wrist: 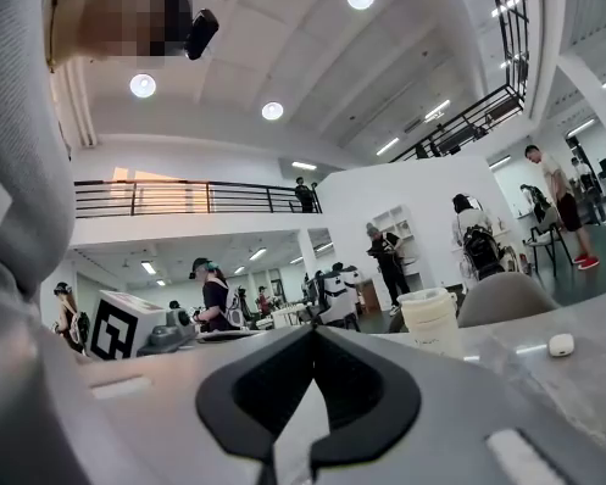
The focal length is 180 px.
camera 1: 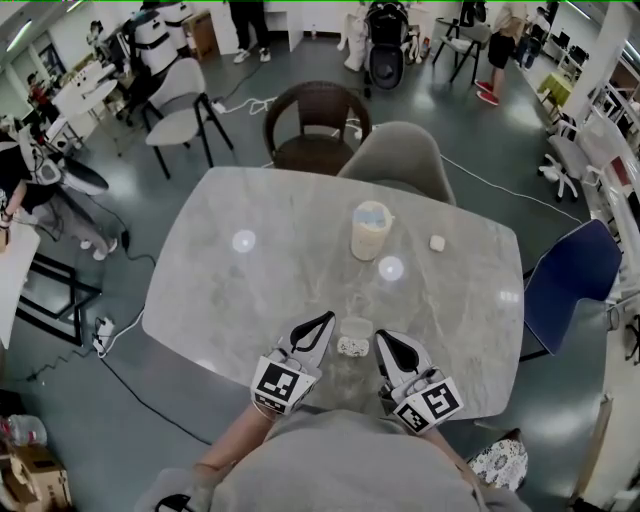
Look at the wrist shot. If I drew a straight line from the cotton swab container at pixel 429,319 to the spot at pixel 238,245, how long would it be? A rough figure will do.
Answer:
About 5.0 m apart.
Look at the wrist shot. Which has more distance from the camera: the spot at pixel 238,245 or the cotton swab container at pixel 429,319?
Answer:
That's the spot at pixel 238,245.
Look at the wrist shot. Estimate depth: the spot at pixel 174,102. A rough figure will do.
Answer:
The camera is 3.6 m from the spot at pixel 174,102.
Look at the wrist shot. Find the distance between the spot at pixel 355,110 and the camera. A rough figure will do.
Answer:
Estimated at 5.3 m.
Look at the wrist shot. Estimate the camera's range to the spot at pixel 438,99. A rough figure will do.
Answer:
Looks like 4.7 m.
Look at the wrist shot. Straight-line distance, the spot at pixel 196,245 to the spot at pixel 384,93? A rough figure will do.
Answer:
Looks like 7.2 m.
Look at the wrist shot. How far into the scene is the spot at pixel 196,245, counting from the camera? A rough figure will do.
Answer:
4.1 m or so.
